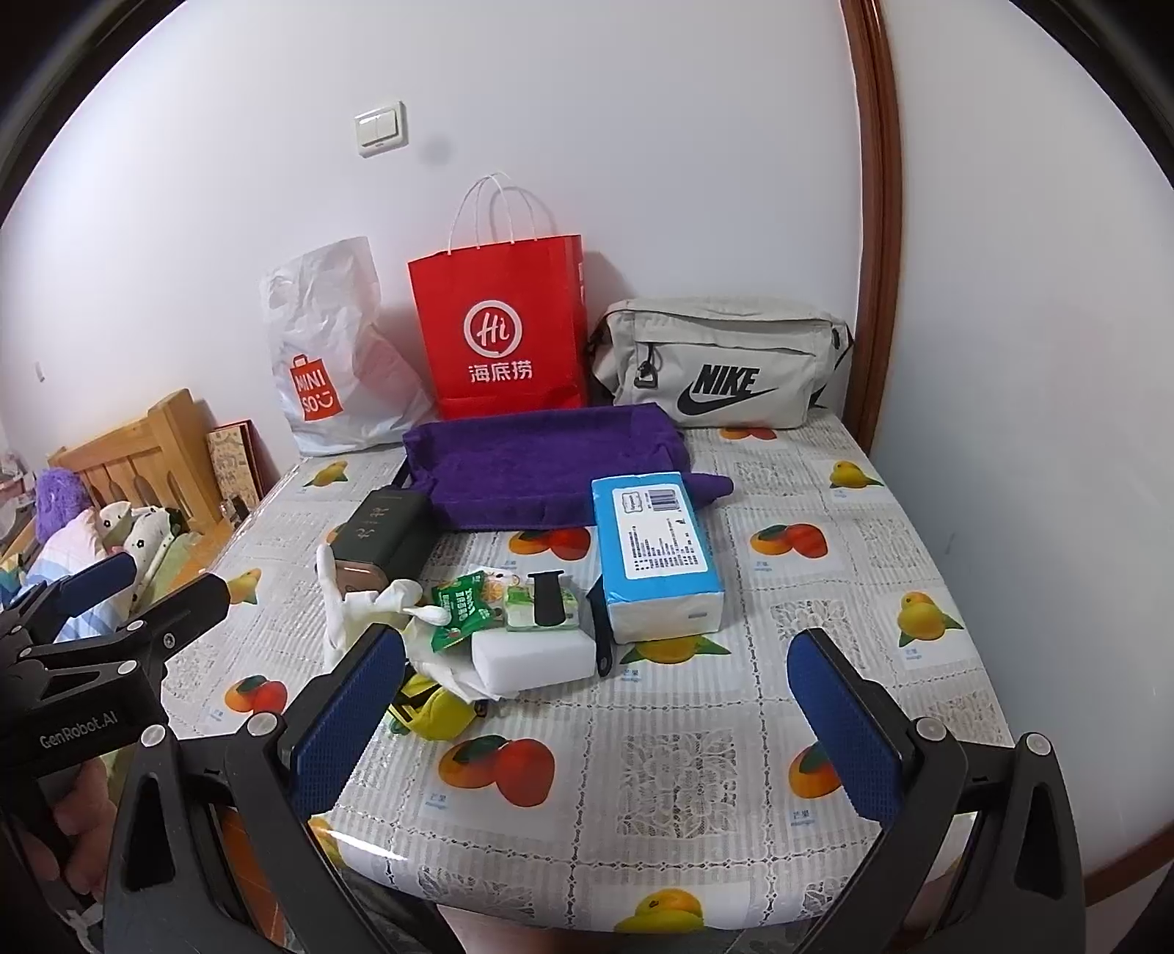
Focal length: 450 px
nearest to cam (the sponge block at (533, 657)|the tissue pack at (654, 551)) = The sponge block.
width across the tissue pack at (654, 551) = 0.09 m.
